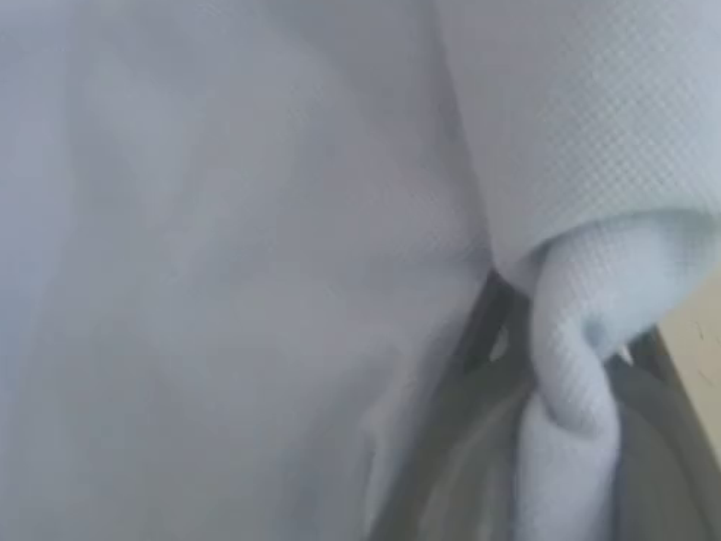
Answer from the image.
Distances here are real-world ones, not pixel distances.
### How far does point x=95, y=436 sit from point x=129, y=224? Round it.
0.04 metres

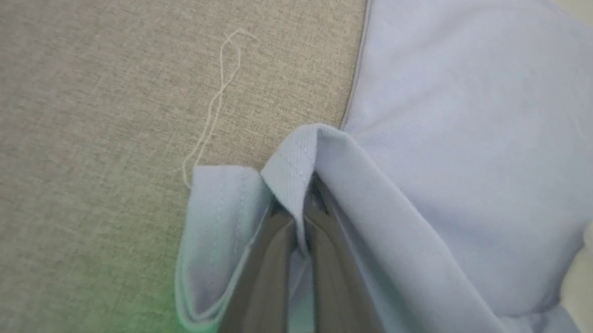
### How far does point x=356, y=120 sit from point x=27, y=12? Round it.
0.16 metres

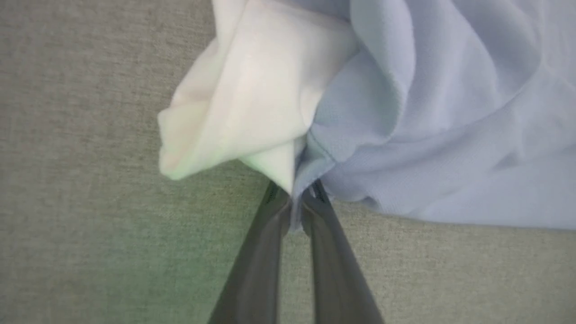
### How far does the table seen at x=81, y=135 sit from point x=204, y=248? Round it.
0.07 metres

